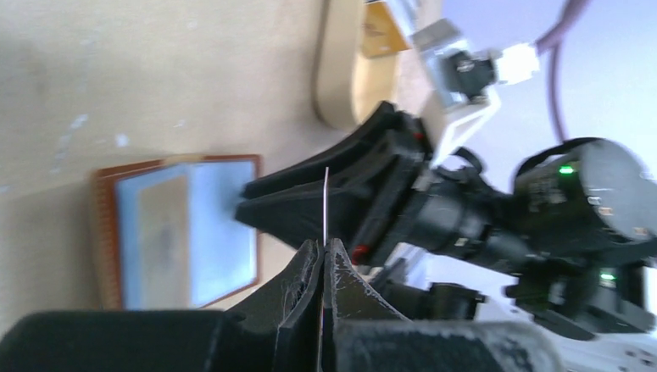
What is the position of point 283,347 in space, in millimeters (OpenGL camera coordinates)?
(-6, -21, -47)

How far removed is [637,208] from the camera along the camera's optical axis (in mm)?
173

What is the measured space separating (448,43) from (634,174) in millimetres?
118

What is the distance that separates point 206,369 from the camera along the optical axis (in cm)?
3.1

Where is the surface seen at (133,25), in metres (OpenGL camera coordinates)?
(-0.100, 0.082, -0.189)

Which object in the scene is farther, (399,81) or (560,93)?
(560,93)

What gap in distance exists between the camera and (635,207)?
0.568ft

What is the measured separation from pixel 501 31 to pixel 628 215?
1.906ft

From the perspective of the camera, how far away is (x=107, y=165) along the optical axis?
0.615ft

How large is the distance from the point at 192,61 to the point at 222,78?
25mm

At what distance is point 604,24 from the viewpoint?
0.560 metres

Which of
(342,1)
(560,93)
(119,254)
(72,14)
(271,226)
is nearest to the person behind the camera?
(72,14)

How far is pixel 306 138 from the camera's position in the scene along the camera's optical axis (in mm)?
338

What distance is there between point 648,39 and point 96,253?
2.460ft

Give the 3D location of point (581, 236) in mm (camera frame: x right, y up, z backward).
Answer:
(130, -26, -181)

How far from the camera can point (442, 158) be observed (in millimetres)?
203

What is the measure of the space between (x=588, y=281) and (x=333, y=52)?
0.260m

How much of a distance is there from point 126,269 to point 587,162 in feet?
0.812

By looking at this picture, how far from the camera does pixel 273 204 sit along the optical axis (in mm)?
235

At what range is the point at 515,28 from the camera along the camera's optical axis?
2.063 feet

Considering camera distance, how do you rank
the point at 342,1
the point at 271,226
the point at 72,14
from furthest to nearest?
the point at 342,1
the point at 271,226
the point at 72,14

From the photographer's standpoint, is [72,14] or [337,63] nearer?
[72,14]

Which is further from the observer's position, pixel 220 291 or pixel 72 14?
pixel 220 291
